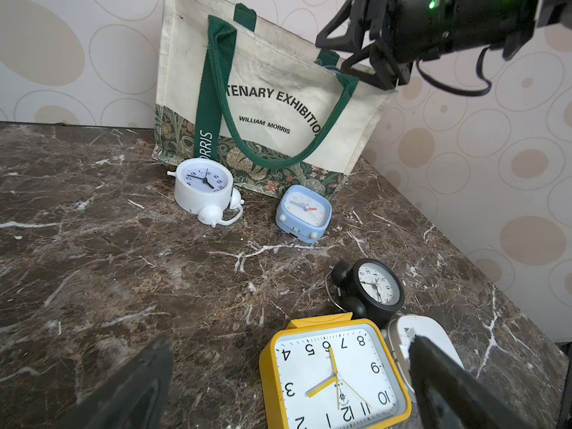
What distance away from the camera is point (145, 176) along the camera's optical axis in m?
0.392

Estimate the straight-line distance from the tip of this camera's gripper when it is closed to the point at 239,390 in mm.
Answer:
193

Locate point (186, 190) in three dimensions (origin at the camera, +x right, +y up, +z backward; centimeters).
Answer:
(-14.5, 3.3, -35.4)

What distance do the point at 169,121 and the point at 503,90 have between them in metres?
0.695

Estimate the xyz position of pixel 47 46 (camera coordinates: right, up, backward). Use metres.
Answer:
(-0.361, 0.238, -0.370)

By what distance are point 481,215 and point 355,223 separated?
353 millimetres

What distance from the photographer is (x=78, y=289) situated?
255mm

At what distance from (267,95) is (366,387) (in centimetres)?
35.1

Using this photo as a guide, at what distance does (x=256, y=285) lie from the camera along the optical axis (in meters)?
0.327

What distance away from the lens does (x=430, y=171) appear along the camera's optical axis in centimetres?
66.8

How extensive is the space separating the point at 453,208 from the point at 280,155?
524mm

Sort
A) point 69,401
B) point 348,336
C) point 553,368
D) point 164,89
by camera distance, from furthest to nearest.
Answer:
point 553,368, point 164,89, point 348,336, point 69,401

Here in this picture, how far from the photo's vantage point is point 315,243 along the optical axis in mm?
421

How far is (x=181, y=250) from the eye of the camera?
326mm

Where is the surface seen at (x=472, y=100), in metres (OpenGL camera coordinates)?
(0.453, 0.260, -0.571)

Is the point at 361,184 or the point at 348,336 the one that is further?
the point at 361,184

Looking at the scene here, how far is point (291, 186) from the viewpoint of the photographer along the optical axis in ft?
1.451

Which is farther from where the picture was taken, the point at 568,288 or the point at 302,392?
the point at 568,288

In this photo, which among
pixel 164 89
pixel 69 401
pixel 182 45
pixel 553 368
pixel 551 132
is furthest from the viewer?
pixel 551 132

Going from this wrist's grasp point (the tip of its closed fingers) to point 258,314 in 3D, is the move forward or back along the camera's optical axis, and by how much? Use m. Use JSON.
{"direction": "forward", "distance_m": 0.206}

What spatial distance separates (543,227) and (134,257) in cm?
76.5

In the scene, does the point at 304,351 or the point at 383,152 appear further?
the point at 383,152

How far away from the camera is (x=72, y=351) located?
221mm

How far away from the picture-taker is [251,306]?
1.002 ft

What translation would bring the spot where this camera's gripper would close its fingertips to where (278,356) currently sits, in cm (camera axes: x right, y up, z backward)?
(-1.0, -8.7, -15.4)

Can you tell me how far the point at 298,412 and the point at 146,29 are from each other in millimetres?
564

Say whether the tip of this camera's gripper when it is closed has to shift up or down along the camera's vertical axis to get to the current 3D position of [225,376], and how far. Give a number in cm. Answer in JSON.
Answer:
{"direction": "down", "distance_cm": 10.5}
